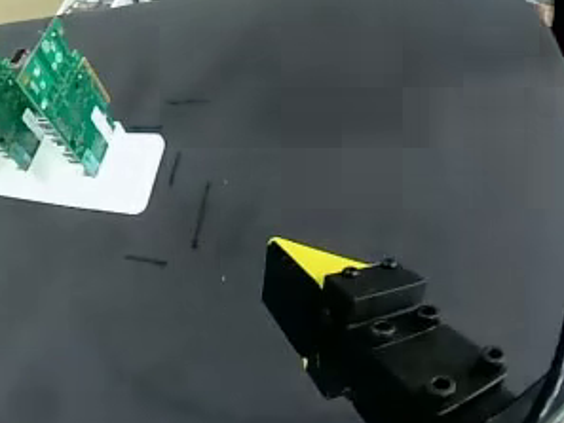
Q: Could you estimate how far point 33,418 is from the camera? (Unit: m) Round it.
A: That's 0.23 m.
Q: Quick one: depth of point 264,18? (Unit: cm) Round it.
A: Close to 41 cm.
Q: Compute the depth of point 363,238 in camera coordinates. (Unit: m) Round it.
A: It's roughly 0.29 m from the lens.
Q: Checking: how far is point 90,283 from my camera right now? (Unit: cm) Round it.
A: Roughly 29 cm from the viewpoint.
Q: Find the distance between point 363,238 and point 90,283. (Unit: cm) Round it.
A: The distance is about 21 cm.
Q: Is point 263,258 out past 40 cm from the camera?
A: no
